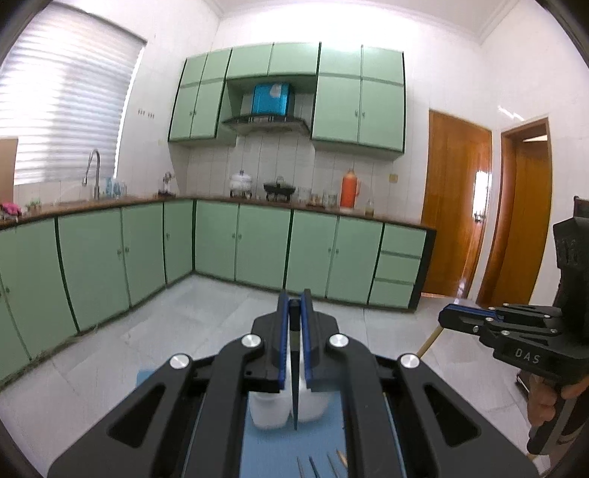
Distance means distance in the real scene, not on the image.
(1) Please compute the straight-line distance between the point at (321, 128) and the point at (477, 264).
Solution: 227.0cm
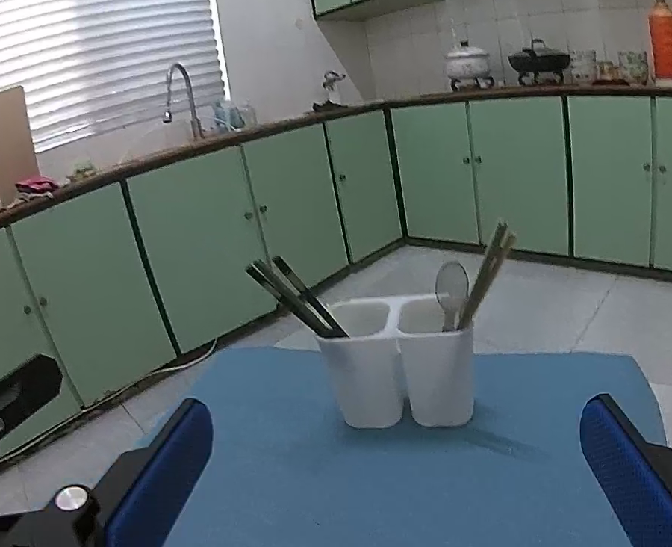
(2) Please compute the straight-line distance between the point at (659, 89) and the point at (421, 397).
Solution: 152.5cm
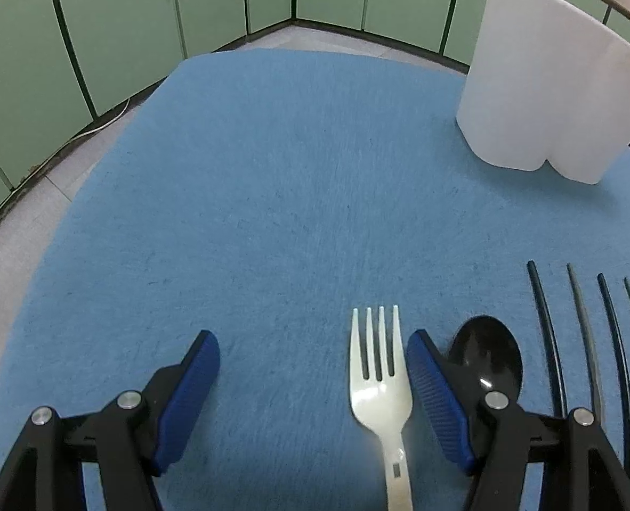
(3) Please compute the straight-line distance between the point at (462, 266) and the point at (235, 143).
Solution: 15.5cm
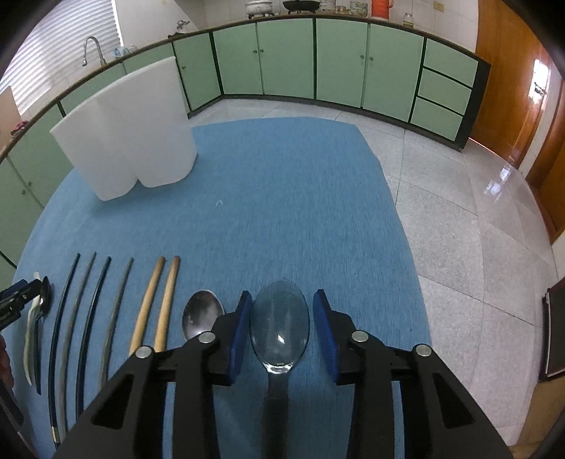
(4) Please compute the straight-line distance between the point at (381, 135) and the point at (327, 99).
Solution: 52.5cm
